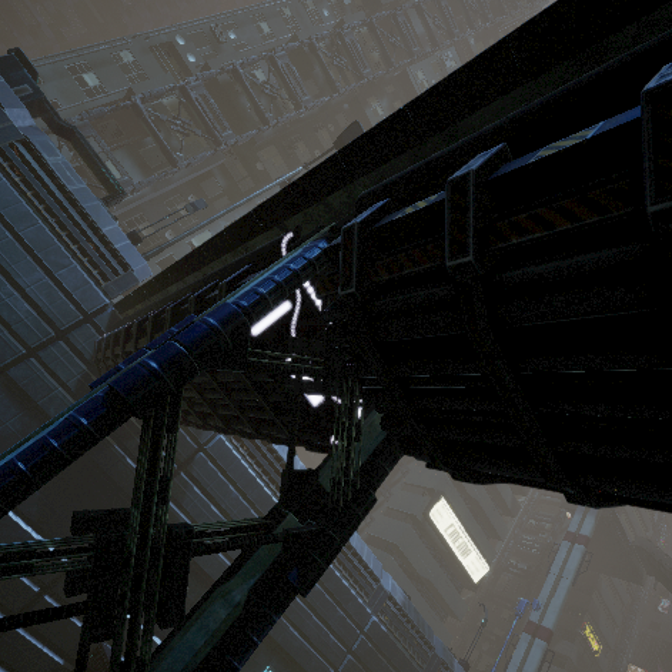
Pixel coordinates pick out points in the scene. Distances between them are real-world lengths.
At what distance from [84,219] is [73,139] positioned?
5.24m

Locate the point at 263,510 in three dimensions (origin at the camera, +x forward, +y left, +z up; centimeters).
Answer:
(1901, 287, -717)

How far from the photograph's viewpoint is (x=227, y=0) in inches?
2753

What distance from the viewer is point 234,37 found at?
3625 cm

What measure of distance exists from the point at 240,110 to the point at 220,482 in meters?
27.5

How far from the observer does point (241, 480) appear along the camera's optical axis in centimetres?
1862

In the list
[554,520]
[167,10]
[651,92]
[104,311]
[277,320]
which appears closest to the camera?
[651,92]

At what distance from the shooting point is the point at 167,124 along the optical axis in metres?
31.5

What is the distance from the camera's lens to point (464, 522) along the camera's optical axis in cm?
4178

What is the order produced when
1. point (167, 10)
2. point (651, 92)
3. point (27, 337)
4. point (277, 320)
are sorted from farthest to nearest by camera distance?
point (167, 10) > point (27, 337) > point (277, 320) > point (651, 92)

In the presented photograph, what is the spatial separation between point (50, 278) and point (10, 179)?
11.3ft

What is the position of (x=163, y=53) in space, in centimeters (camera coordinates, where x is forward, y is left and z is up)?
(3326, 1159, 1934)

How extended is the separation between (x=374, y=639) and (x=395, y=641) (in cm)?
199

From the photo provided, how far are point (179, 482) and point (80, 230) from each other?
376 inches

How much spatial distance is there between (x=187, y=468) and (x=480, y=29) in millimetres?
56236

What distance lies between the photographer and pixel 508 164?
3232 mm

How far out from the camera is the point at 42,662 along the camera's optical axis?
14676 mm

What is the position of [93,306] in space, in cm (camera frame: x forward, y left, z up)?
(1637, 803, 98)

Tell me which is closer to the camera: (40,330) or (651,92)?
(651,92)

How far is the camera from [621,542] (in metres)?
47.8

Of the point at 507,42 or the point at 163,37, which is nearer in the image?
the point at 507,42

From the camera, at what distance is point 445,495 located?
4069 centimetres
